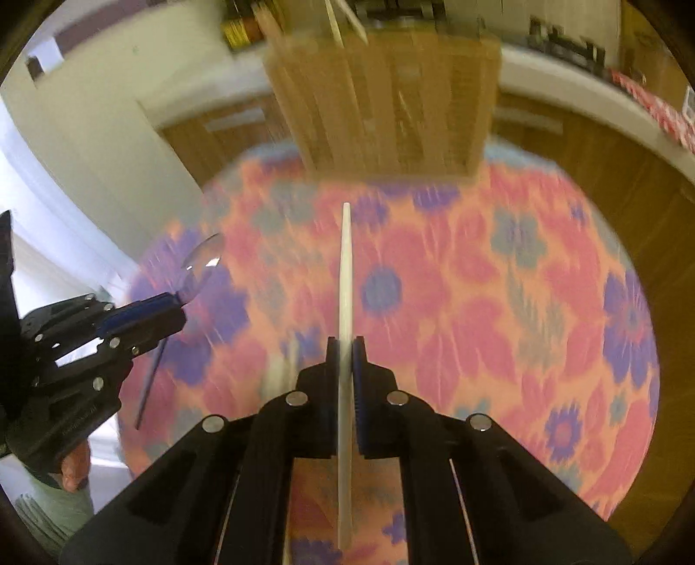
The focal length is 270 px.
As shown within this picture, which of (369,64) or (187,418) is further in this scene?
(187,418)

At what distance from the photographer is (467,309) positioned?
0.182 metres

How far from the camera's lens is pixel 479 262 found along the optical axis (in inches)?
7.74

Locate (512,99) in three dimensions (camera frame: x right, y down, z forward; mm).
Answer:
(229, -252, 249)

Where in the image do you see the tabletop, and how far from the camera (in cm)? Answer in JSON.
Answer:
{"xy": [521, 304], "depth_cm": 17.5}

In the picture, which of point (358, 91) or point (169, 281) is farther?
point (169, 281)

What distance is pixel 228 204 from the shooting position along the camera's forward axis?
0.279m

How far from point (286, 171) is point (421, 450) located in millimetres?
299

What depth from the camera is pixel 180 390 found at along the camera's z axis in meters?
0.190

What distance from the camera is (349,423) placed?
0.397ft

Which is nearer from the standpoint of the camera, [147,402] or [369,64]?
[369,64]

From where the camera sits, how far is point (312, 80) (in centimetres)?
16.1

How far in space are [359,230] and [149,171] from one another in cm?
52.9

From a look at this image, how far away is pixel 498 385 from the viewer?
15.4cm

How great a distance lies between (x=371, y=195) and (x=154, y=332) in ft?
0.701

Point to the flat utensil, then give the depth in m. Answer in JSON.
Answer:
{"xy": [346, 278], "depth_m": 0.143}

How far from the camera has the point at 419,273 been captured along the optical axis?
0.202 metres

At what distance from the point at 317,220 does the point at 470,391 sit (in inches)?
7.56

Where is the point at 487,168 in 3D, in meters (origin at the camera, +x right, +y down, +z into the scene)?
(0.153, -0.124, 0.241)

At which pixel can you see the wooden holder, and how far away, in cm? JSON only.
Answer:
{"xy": [385, 100], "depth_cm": 16.9}
